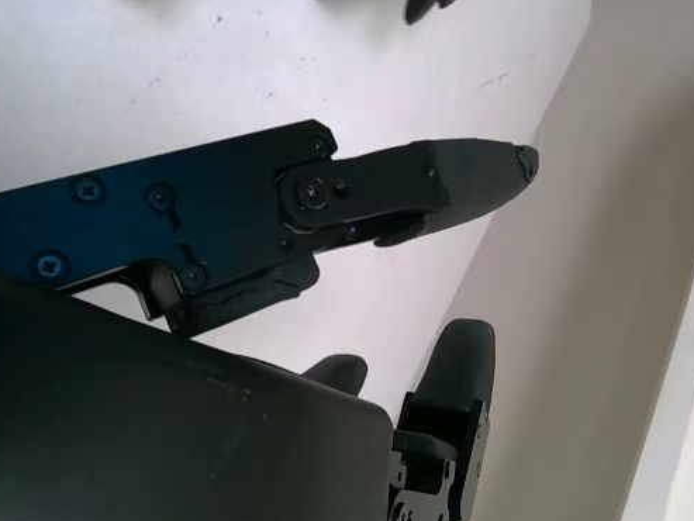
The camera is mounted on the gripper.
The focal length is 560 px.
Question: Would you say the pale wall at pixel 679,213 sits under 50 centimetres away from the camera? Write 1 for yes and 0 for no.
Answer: 0

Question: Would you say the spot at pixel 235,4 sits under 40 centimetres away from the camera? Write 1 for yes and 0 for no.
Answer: 1

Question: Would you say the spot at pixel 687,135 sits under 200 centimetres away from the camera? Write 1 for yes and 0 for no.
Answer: 1

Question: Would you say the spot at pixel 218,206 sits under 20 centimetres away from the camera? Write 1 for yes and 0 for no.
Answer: 1

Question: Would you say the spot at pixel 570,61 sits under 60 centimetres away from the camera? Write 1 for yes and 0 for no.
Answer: 0

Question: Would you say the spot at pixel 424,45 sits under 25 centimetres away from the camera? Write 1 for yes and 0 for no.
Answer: 0

